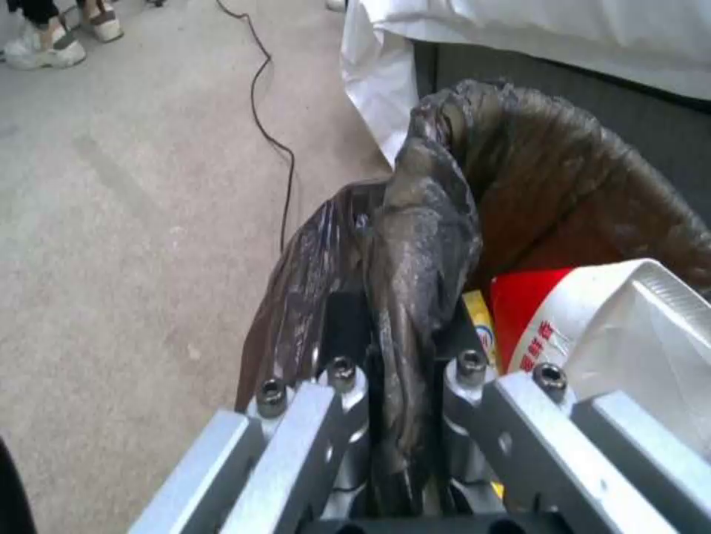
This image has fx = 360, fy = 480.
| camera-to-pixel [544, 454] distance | 71 mm. |
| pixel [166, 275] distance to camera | 721 mm. |
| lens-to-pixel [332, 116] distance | 1023 mm. |
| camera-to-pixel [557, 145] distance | 182 mm. |
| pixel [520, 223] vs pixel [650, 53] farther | Pixel [650, 53]. |
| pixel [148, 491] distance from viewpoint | 506 mm. |
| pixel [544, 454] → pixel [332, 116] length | 1020 mm. |
